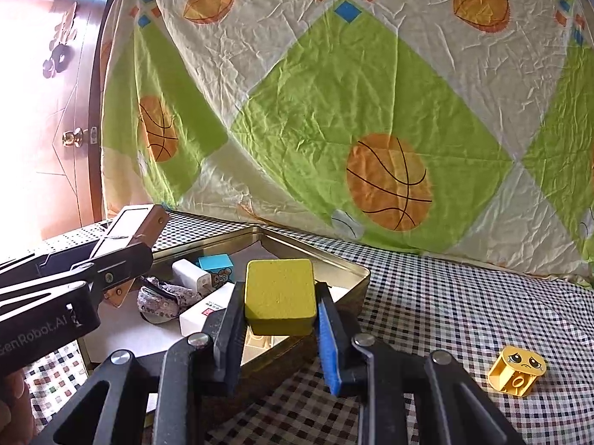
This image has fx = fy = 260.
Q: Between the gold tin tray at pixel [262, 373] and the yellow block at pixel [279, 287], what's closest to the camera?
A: The yellow block.
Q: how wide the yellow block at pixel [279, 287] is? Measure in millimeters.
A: 28 mm.
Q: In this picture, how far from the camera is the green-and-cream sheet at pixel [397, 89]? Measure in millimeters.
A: 353 mm.
